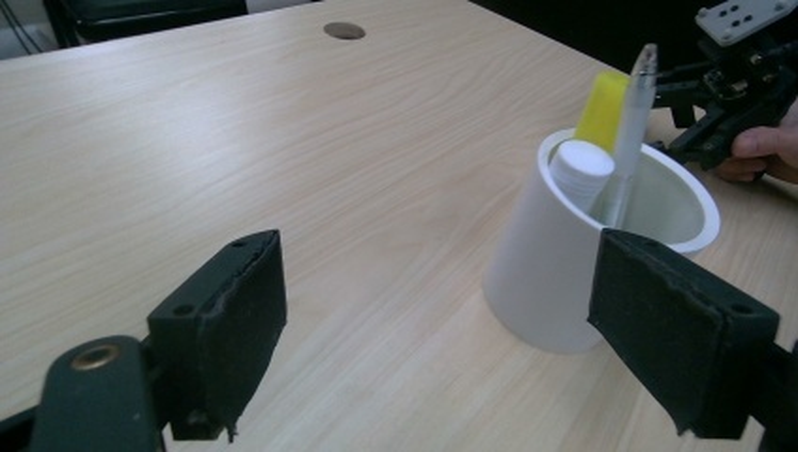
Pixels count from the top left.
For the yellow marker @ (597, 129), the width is 1.5 cm.
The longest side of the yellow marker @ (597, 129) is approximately 3.2 cm.
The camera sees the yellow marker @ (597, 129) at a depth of 19.4 cm.
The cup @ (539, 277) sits 20.6 cm from the camera.
